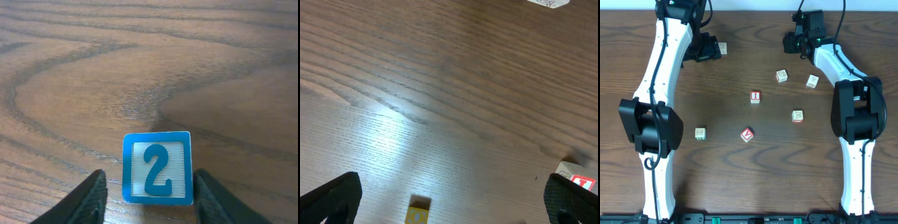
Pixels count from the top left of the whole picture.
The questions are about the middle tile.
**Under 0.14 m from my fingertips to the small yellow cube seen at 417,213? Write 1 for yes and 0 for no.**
0

